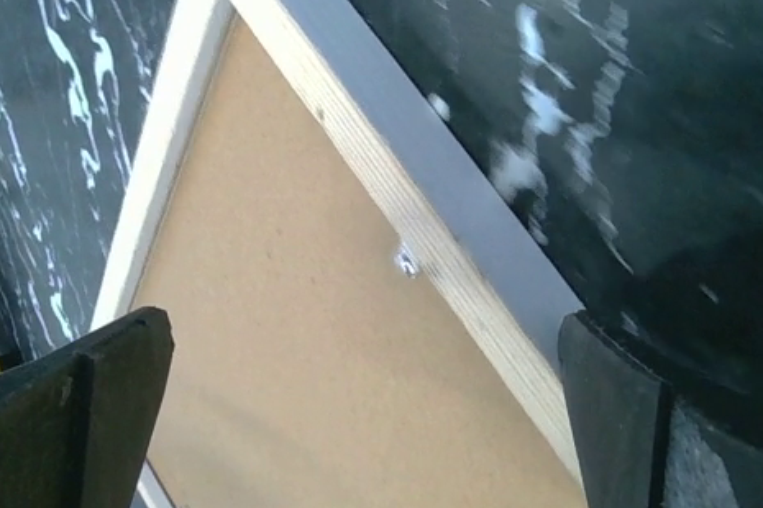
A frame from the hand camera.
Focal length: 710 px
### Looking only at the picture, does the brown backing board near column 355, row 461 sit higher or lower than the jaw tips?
lower

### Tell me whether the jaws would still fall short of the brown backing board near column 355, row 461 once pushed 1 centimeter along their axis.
yep

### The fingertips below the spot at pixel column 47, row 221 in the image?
yep

